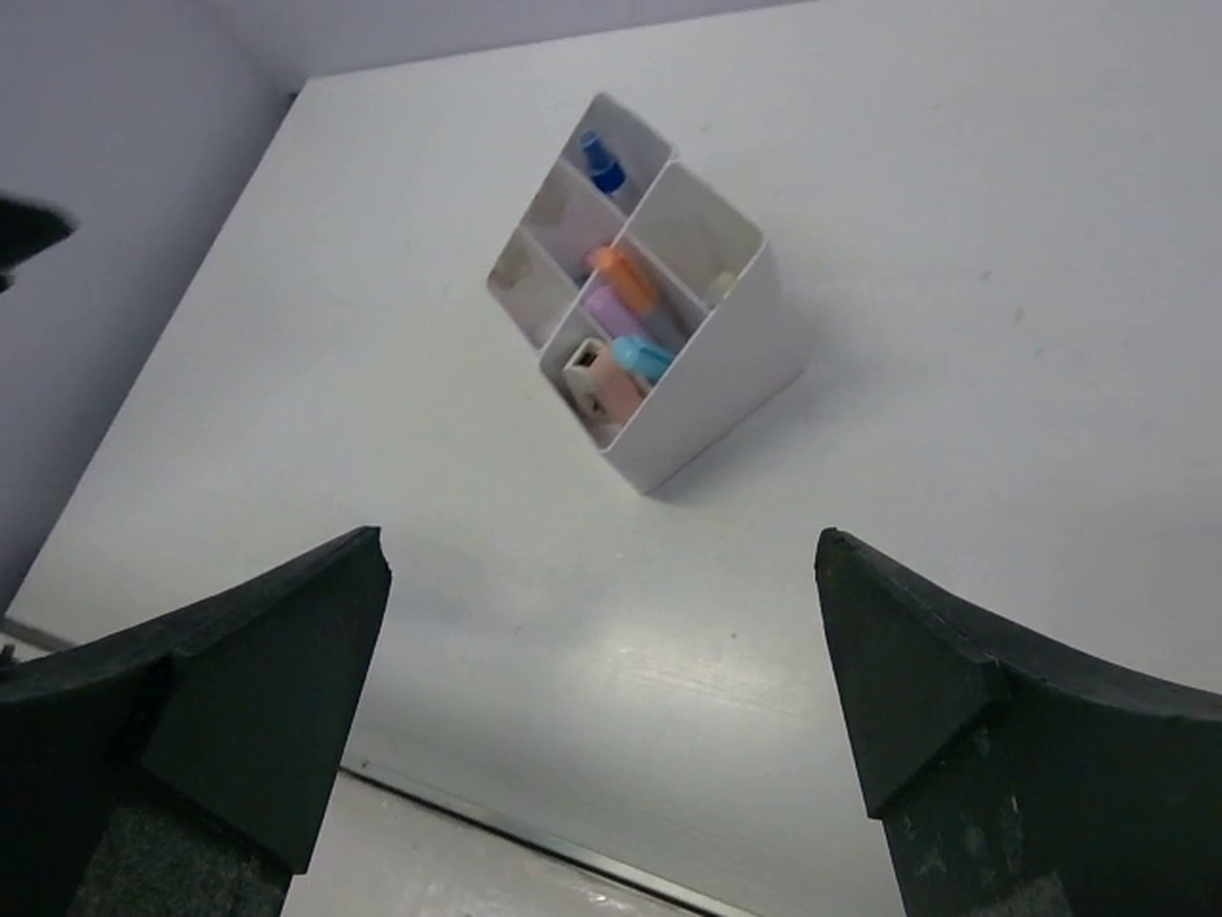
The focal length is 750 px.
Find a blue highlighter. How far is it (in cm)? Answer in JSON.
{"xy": [638, 354], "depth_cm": 41.7}
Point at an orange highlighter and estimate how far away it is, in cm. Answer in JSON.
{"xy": [613, 266], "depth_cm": 44.7}
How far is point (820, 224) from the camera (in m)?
0.550
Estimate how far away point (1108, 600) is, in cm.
38.3
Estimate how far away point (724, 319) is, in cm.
41.5
